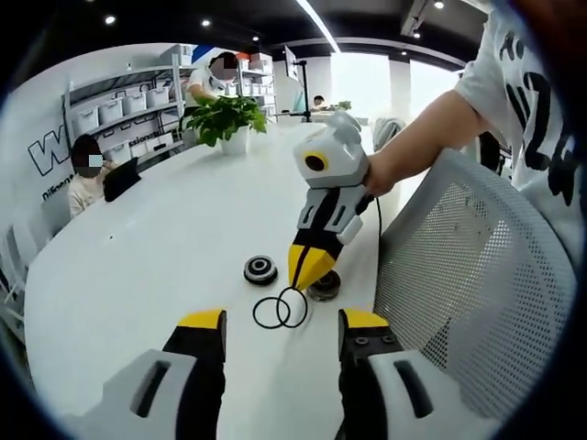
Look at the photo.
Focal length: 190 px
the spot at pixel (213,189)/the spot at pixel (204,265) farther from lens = the spot at pixel (213,189)
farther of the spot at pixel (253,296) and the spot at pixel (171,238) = the spot at pixel (171,238)
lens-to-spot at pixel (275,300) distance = 23cm
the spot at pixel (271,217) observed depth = 38cm
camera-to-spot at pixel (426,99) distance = 310cm
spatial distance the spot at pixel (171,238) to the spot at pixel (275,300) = 26cm
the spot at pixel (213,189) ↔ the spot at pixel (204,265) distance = 30cm
